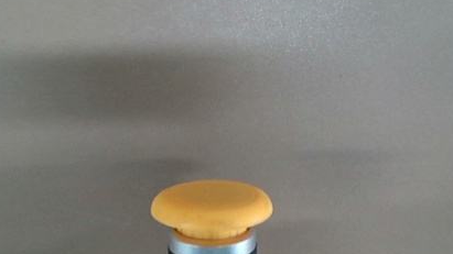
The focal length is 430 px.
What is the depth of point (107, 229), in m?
0.214
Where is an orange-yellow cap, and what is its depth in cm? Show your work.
Position in the image: (208, 210)
Opposite edges: (151, 210), (271, 210)
Size in the image = 271 - 151 = 120 px
Physical size ~ 3.7 cm
Distance from the camera = focal length * physical size / size in the image = 430 * 3.7 / 120 = 13.3 cm
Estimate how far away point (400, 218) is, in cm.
22.2
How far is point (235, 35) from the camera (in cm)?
19.3
